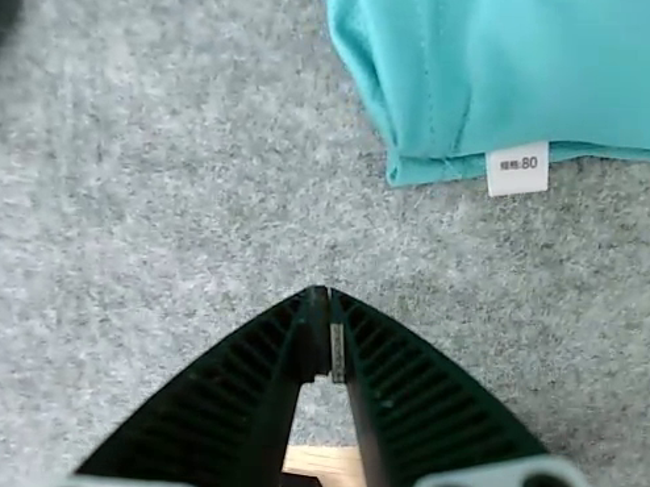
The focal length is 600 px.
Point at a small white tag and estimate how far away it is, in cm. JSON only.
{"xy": [517, 170], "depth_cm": 14.9}
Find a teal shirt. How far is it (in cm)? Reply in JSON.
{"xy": [591, 25], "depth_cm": 12.7}
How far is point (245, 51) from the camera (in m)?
0.142
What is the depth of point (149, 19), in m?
0.139
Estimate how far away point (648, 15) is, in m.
0.127
